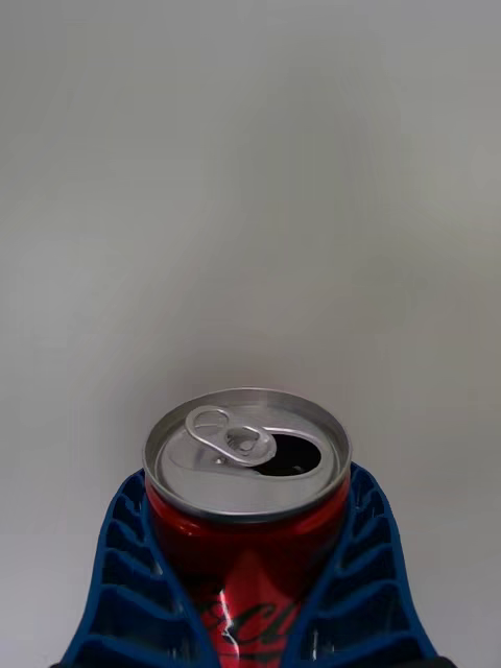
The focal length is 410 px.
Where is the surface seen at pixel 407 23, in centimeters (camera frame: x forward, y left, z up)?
(12.6, -4.9, 9.7)

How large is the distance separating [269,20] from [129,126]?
0.05 m

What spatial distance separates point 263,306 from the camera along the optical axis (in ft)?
0.47

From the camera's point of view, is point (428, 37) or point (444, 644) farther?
point (444, 644)

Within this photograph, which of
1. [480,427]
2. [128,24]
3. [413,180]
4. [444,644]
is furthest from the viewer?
[444,644]

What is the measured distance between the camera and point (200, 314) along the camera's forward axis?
5.48 inches

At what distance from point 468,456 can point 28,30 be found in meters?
0.22

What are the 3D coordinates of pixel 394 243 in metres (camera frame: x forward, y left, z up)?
(0.145, -0.052, 0.032)

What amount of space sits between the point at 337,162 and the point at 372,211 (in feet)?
0.07

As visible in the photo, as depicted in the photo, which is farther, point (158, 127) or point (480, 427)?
point (480, 427)

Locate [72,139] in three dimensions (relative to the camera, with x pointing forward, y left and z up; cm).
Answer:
(11.8, 5.1, 5.7)

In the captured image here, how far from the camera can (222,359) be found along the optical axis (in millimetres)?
145

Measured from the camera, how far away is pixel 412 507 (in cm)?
18.1

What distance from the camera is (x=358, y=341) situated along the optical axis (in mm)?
153

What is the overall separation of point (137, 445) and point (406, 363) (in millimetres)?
107

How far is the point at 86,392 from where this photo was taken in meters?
0.14

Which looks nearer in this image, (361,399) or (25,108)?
(25,108)

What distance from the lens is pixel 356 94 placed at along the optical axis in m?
0.13

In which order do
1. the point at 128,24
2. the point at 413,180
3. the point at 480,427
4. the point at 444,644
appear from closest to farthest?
the point at 128,24, the point at 413,180, the point at 480,427, the point at 444,644

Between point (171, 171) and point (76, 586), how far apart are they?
159mm

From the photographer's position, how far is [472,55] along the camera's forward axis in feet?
0.43

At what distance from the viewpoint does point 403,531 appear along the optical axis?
183 mm

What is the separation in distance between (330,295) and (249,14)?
89 mm
